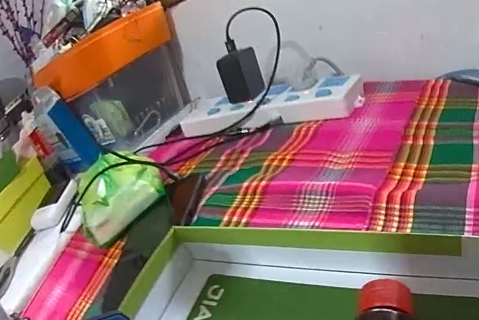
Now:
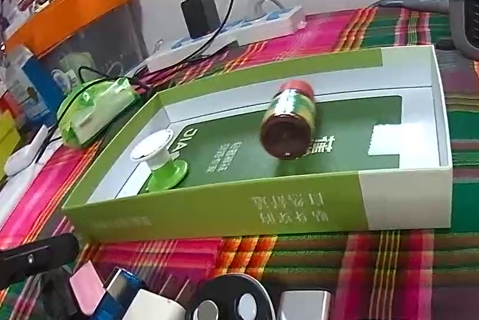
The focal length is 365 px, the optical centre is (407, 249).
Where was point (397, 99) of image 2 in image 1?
[476, 304]
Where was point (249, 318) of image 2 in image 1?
out of view
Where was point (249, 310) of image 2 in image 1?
out of view
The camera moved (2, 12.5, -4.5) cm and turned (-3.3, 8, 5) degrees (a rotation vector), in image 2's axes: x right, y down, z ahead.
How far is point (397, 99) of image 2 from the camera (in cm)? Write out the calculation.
Same point in image 1: (476, 304)
Lens distortion: too large to triangulate
Estimated depth ≈ 24.6 cm
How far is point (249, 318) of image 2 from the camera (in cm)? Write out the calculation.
Same point in image 1: out of view, so can't triangulate
Estimated depth ≈ 12.0 cm
